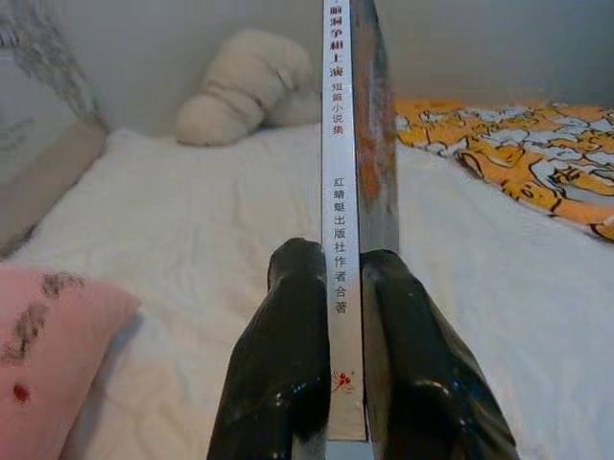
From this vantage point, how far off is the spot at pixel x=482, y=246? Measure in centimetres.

50.9 centimetres.

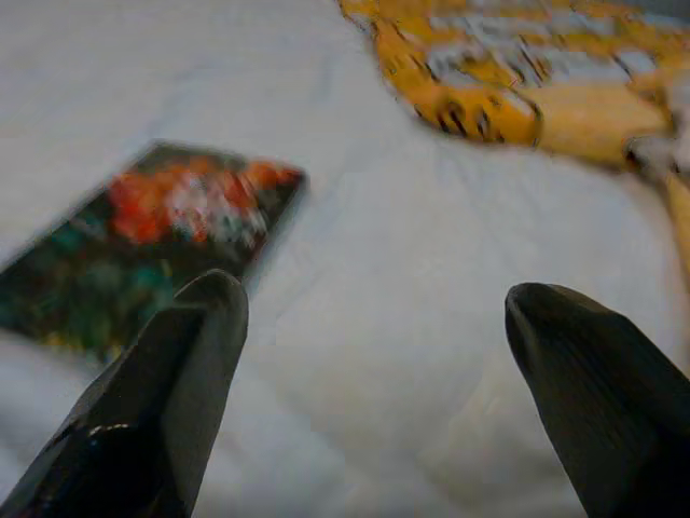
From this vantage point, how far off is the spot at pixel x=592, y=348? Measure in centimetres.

7.0 centimetres.

